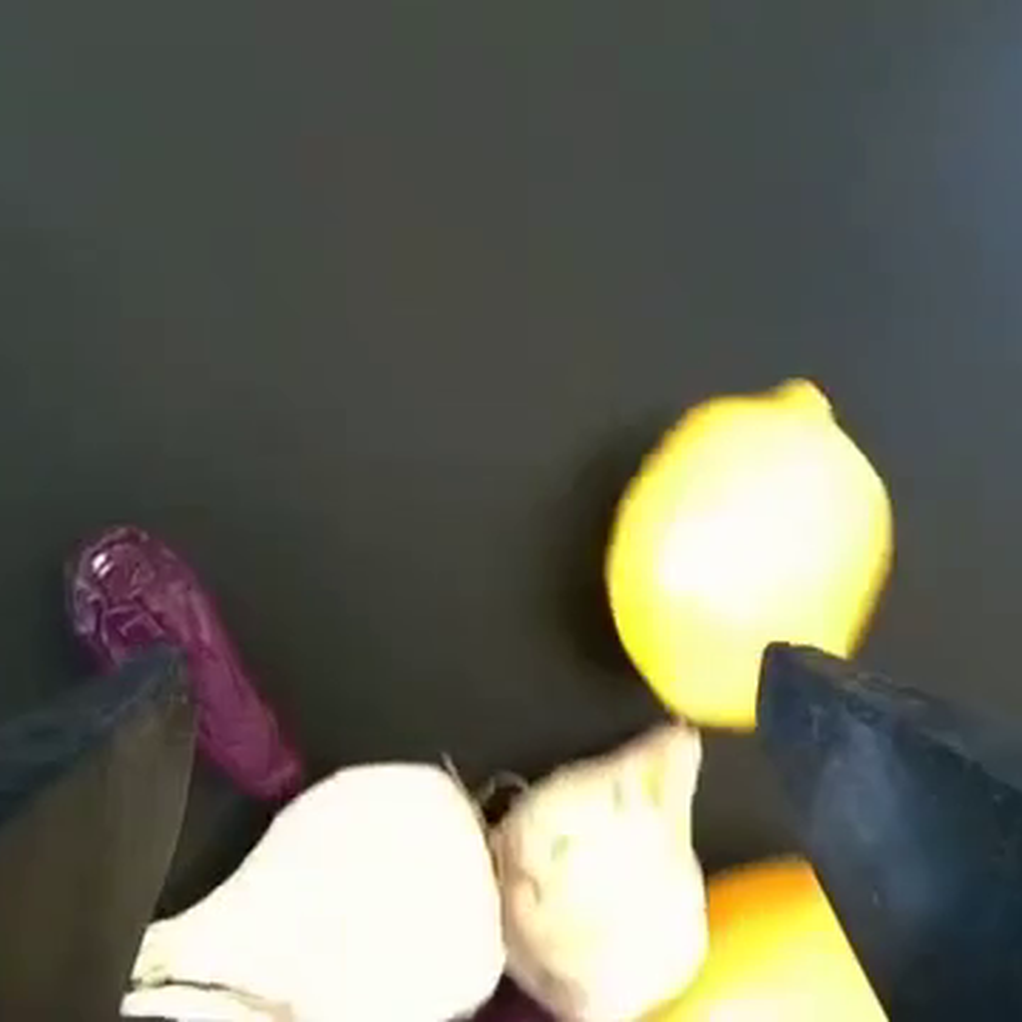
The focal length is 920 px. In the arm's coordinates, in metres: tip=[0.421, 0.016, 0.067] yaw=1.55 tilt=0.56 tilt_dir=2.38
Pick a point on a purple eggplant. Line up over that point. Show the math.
Purple eggplant: pixel (143, 606)
Spot straight below the gripper: (315, 639)
Gap right in the picture ≈ -0.033 m
Gap up in the picture ≈ 0.007 m
Picture right, in the arm's axes = (cos(yaw), sin(yaw)) = (cos(1.55), sin(1.55)) = (0.021, 1.000)
Picture up, in the arm's axes = (-sin(yaw), cos(yaw)) = (-1.000, 0.021)
Move = gap right × picture right + gap up × picture up = -0.033 × (0.021, 1.000) + 0.007 × (-1.000, 0.021) = (-0.008, -0.033) m
Goal = tip + move = (0.421, 0.016) + (-0.008, -0.033) = (0.413, -0.017) m
Length of the move = √((-0.008)² + (-0.033)²) = 0.034 m
Already lined up (within 0.02 m)? 0.034 ≥ 0.02, so no
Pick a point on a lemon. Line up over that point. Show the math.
Lemon: pixel (748, 555)
Spot straight below the gripper: (315, 639)
Gap right in the picture ≈ 0.066 m
Gap up in the picture ≈ 0.015 m
Picture right, in the arm's axes = (cos(yaw), sin(yaw)) = (cos(1.55), sin(1.55)) = (0.021, 1.000)
Picture up, in the arm's axes = (-sin(yaw), cos(yaw)) = (-1.000, 0.021)
Move = gap right × picture right + gap up × picture up = 0.066 × (0.021, 1.000) + 0.015 × (-1.000, 0.021) = (-0.014, 0.066) m
Goal = tip + move = (0.421, 0.016) + (-0.014, 0.066) = (0.407, 0.082) m
Length of the move = √((-0.014)² + 0.066²) = 0.067 m
Already lined up (within 0.02 m)? 0.067 ≥ 0.02, so no
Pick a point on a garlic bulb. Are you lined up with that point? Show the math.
Garlic bulb: pixel (603, 889)
Spot straight below the gripper: (315, 639)
Gap right in the picture ≈ 0.039 m
Gap up in the picture ≈ -0.040 m
Picture right, in the arm's axes = (cos(yaw), sin(yaw)) = (cos(1.55), sin(1.55)) = (0.021, 1.000)
Picture up, in the arm's axes = (-sin(yaw), cos(yaw)) = (-1.000, 0.021)
Move = gap right × picture right + gap up × picture up = 0.039 × (0.021, 1.000) + (-0.040) × (-1.000, 0.021) = (0.041, 0.038) m
Goal = tip + move = (0.421, 0.016) + (0.041, 0.038) = (0.462, 0.054) m
Length of the move = √(0.041² + 0.038²) = 0.056 m
Lined up (within 0.02 m)? 0.056 ≥ 0.02, so no
